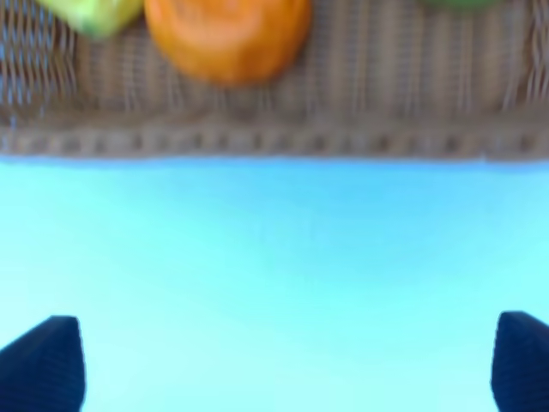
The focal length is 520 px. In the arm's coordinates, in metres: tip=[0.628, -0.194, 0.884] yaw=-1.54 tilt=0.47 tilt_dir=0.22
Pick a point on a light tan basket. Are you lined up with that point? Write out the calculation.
Light tan basket: at (395, 77)
Going straight down, the gripper lands at: (311, 289)
Error right in the image: about 0.043 m
Error up in the image: about 0.105 m
Image right, in the arm's axes = (cos(yaw), sin(yaw)) = (cos(-1.54), sin(-1.54)) = (0.031, -1.000)
Image up, in the arm's axes = (-sin(yaw), cos(yaw)) = (1.000, 0.031)
Move = error right * image right + error up * image up = 0.043 * (0.031, -1.000) + 0.105 * (1.000, 0.031) = (0.106, -0.040) m
Target = tip + move = (0.628, -0.194) + (0.106, -0.040) = (0.734, -0.234) m
Distance to move = sqrt(0.106^2 + (-0.040)^2) = 0.113 m
Lined up (within 0.02 m)? 0.113 >= 0.02, so no
